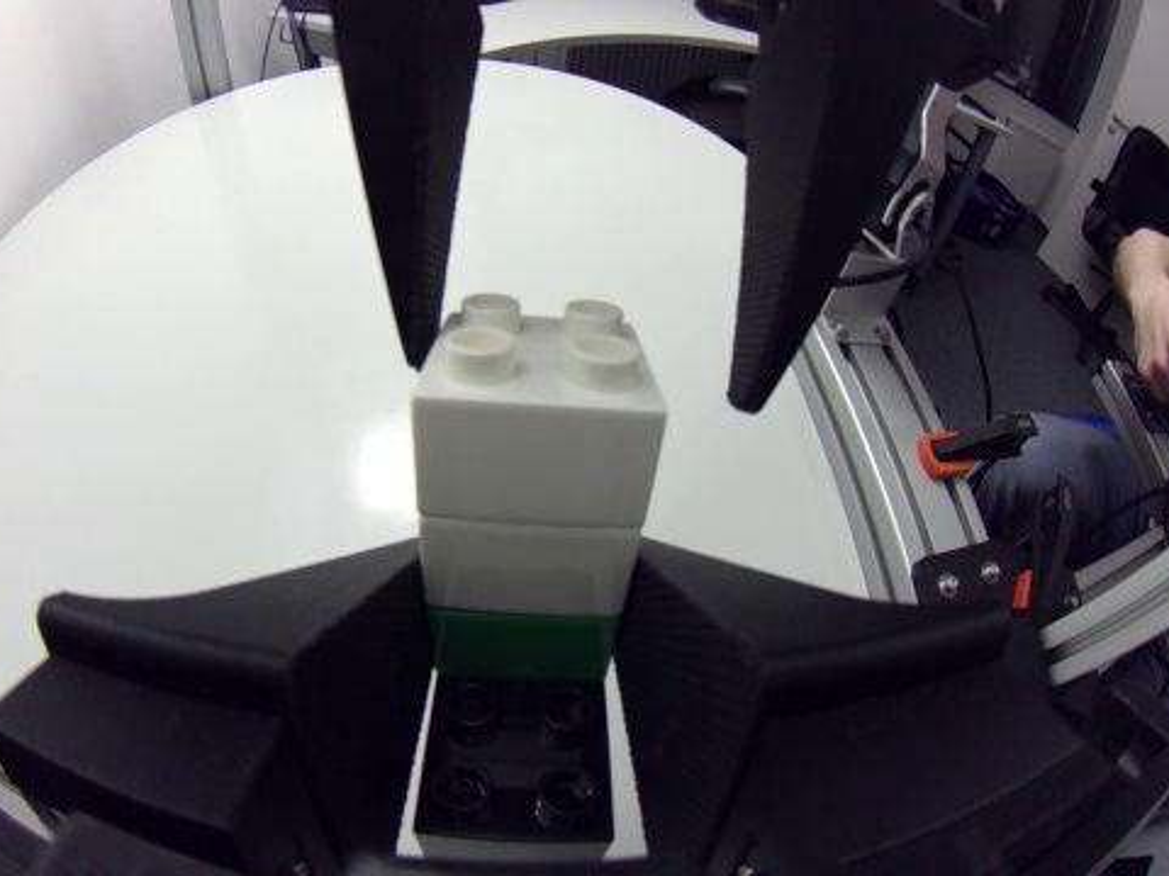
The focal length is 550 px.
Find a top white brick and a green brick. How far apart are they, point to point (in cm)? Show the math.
Top white brick: at (537, 402), depth ≈ 7.1 cm
Green brick: at (505, 646), depth ≈ 8.7 cm
Offset across the image ≈ 4.2 cm
Depth offset = 8.7 − 7.1 = 1.6 cm
Total distance = √(offset across the image² + depth offset²) = √(4.2² + 1.6²) = 4.5 cm
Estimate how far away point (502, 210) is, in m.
0.451
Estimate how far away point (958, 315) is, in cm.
150.4
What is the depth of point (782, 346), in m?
0.075
